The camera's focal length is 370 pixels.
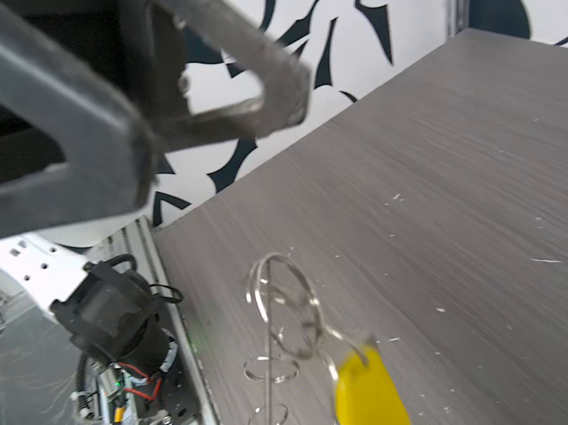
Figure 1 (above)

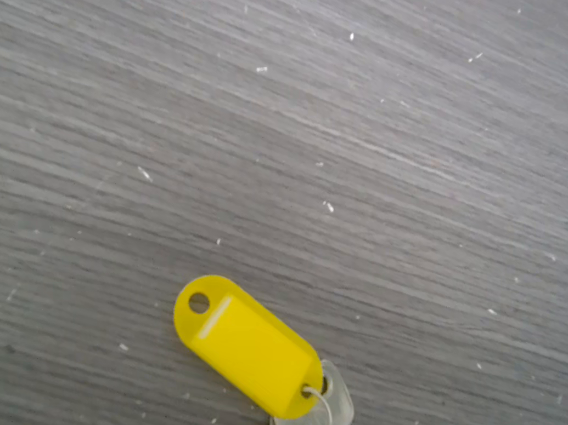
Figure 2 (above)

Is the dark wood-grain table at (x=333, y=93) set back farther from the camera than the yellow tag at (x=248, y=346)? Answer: Yes.
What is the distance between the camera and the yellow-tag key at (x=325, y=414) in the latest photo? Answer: 10.5 cm.
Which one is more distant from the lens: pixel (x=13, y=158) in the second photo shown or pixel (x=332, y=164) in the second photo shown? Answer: Pixel (x=332, y=164) in the second photo shown.
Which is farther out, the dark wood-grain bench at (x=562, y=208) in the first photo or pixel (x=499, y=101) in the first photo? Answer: Pixel (x=499, y=101) in the first photo.
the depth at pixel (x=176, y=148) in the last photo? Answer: 12.2 cm.
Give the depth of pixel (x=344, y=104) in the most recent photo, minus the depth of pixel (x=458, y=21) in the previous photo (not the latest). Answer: -66.4 cm.
